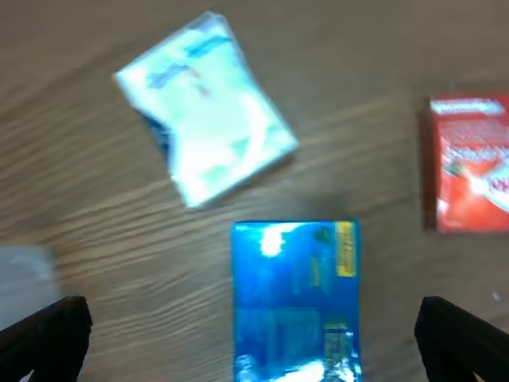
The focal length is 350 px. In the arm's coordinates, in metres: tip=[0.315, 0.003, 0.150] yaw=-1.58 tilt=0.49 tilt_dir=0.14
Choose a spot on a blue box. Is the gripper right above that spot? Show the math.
Blue box: at (295, 256)
Going straight down, the gripper lands at: (265, 254)
Offset right in the image ≈ 0.019 m
Offset up in the image ≈ -0.001 m
Image right, in the arm's axes = (cos(yaw), sin(yaw)) = (cos(-1.58), sin(-1.58)) = (-0.009, -1.000)
Image up, in the arm's axes = (-sin(yaw), cos(yaw)) = (1.000, -0.009)
Move = offset right × image right + offset up × image up = 0.019 × (-0.009, -1.000) + (-0.001) × (1.000, -0.009) = (-0.001, -0.019) m
Goal = tip + move = (0.315, 0.003) + (-0.001, -0.019) = (0.314, -0.016) m
Distance to move = √((-0.001)² + (-0.019)²) = 0.019 m
Lined up (within 0.02 m)? 0.019 < 0.02, so yes
